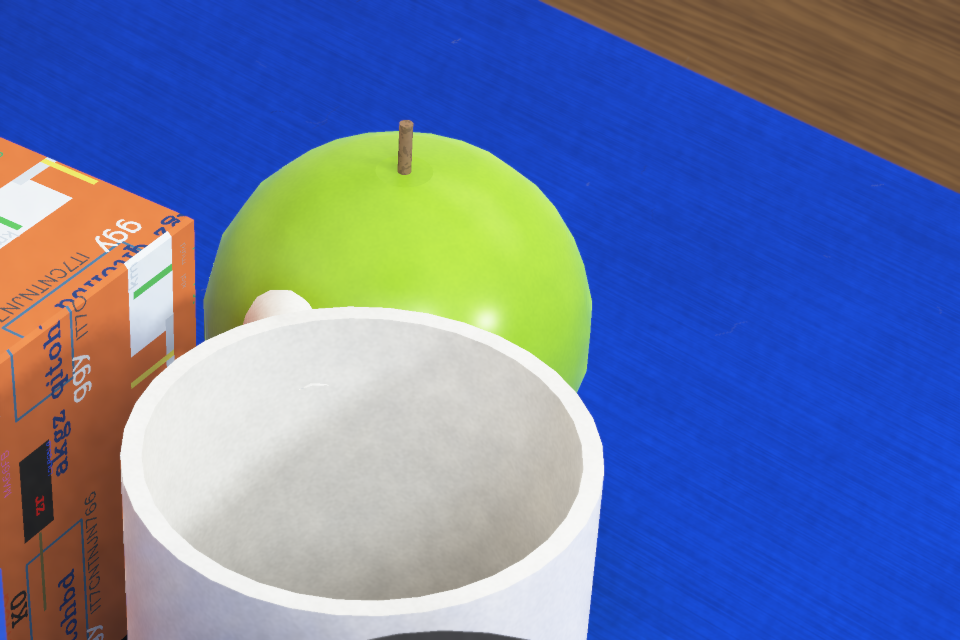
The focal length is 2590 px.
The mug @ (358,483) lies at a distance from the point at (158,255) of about 5.0 centimetres.
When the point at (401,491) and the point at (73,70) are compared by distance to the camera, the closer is the point at (401,491).
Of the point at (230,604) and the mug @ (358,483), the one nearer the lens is the point at (230,604).
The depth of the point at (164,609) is 36.3 centimetres.
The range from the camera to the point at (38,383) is 40.8 centimetres.
